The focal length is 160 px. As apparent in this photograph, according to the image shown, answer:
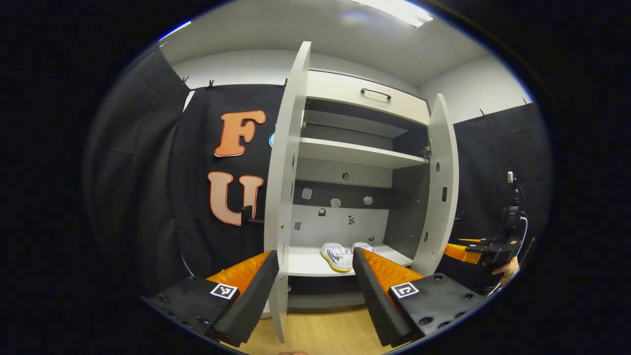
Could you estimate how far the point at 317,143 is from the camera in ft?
1.544

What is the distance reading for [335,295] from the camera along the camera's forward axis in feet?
1.697

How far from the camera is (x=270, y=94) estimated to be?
32.36 inches

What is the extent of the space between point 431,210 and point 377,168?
0.376 m

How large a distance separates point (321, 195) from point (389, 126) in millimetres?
462

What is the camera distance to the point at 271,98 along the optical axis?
823mm

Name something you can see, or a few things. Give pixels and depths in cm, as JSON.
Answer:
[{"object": "shoe cabinet", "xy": [353, 153], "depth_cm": 53.8}]

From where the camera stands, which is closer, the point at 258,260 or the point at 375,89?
the point at 258,260

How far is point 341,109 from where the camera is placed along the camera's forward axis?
1.669 feet

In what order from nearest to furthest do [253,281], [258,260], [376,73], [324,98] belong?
[253,281], [258,260], [324,98], [376,73]

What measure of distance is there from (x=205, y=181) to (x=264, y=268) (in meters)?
0.828

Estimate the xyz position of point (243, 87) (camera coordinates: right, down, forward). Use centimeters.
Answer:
(-46.0, -67.3, 77.6)

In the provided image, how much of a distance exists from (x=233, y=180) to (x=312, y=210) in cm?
44.2

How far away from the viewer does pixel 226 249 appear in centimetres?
74.0

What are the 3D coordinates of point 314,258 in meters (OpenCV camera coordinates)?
(-0.001, 0.348, 0.542)

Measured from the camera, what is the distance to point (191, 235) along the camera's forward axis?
63.6 centimetres

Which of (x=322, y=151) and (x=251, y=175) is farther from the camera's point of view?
(x=251, y=175)

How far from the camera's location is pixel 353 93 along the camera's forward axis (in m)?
0.463
